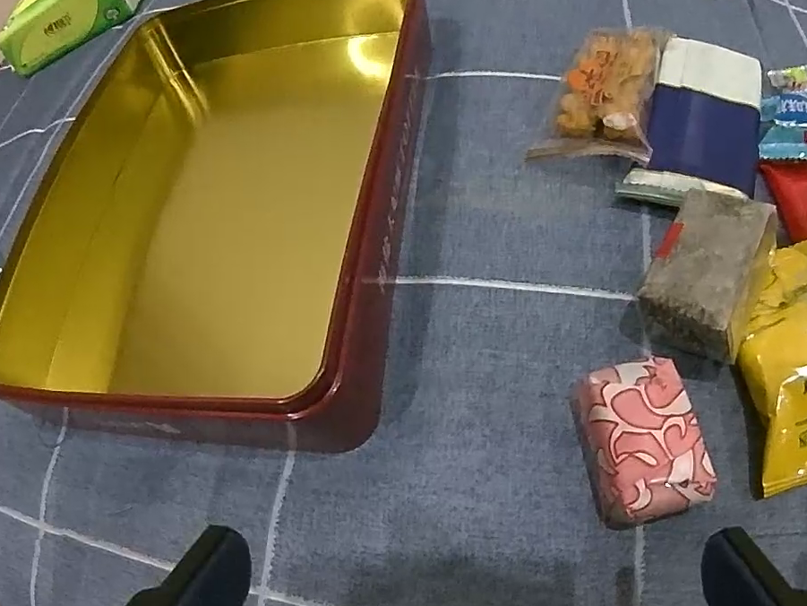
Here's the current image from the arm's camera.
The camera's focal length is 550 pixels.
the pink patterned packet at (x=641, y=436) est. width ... 38 mm
